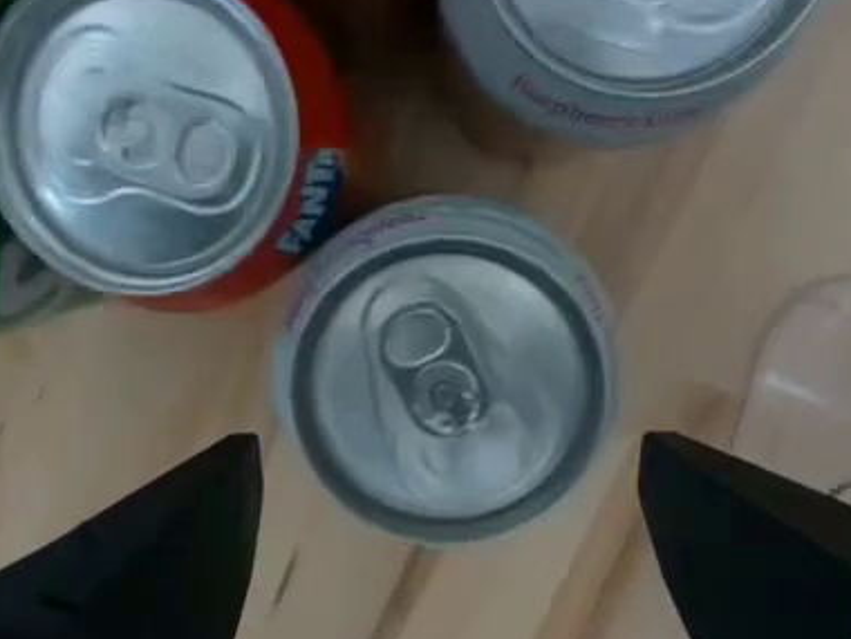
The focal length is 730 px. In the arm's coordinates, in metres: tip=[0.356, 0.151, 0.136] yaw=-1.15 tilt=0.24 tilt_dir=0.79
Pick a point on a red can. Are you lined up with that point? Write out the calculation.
Red can: at (164, 119)
Going straight down, the gripper lands at: (443, 443)
Offset right in the picture ≈ -0.046 m
Offset up in the picture ≈ 0.054 m
Picture right, in the arm's axes = (cos(yaw), sin(yaw)) = (cos(-1.15), sin(-1.15)) = (0.408, -0.913)
Picture up, in the arm's axes = (-sin(yaw), cos(yaw)) = (0.913, 0.408)
Move = offset right * picture right + offset up * picture up = -0.046 * (0.408, -0.913) + 0.054 * (0.913, 0.408) = (0.031, 0.064) m
Target = tip + move = (0.356, 0.151) + (0.031, 0.064) = (0.387, 0.215) m
Distance to move = sqrt(0.031^2 + 0.064^2) = 0.071 m
Lined up (within 0.02 m)? 0.071 >= 0.02, so no
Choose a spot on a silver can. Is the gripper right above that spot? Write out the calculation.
Silver can: at (444, 350)
Going straight down, the gripper lands at: (443, 443)
Offset right in the picture ≈ 0.000 m
Offset up in the picture ≈ 0.017 m
Picture right, in the arm's axes = (cos(yaw), sin(yaw)) = (cos(-1.15), sin(-1.15)) = (0.408, -0.913)
Picture up, in the arm's axes = (-sin(yaw), cos(yaw)) = (0.913, 0.408)
Move = offset right * picture right + offset up * picture up = 0.000 * (0.408, -0.913) + 0.017 * (0.913, 0.408) = (0.016, 0.007) m
Target = tip + move = (0.356, 0.151) + (0.016, 0.007) = (0.372, 0.158) m
Distance to move = sqrt(0.016^2 + 0.007^2) = 0.017 m
Lined up (within 0.02 m)? 0.017 < 0.02, so yes
